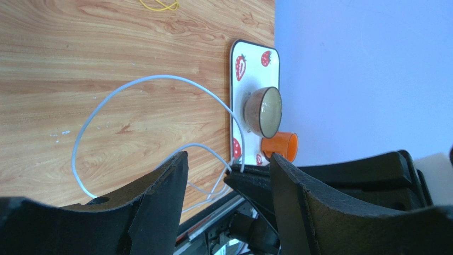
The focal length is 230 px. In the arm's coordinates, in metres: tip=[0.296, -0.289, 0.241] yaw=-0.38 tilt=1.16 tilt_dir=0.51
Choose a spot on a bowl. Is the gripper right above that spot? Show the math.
Bowl: pixel (263, 110)
Spot straight below the gripper: (76, 135)
Error right in the image ≈ 0.371 m
Error up in the image ≈ 0.034 m
Image right, in the arm's axes = (cos(yaw), sin(yaw)) = (cos(-0.38), sin(-0.38)) = (0.929, -0.371)
Image up, in the arm's axes = (-sin(yaw), cos(yaw)) = (0.371, 0.929)
Move = error right · image right + error up · image up = 0.371 · (0.929, -0.371) + 0.034 · (0.371, 0.929) = (0.357, -0.106) m
New position = tip + move = (0.296, -0.289) + (0.357, -0.106) = (0.653, -0.395) m
Length of the move = √(0.357² + (-0.106)²) = 0.372 m
Lined up (within 0.02 m)? 0.372 ≥ 0.02, so no
